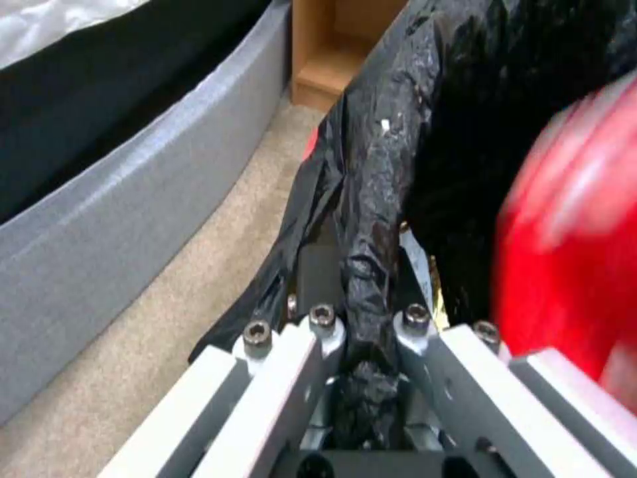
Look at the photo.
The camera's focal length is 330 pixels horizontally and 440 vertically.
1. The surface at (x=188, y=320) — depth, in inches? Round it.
21 inches
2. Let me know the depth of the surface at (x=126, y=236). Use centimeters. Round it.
50 centimeters
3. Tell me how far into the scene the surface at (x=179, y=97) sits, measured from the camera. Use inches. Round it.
22 inches
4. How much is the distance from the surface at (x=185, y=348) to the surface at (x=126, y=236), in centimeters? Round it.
16 centimeters
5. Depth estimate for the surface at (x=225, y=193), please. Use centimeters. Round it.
69 centimeters
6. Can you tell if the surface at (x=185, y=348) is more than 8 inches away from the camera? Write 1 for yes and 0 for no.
1
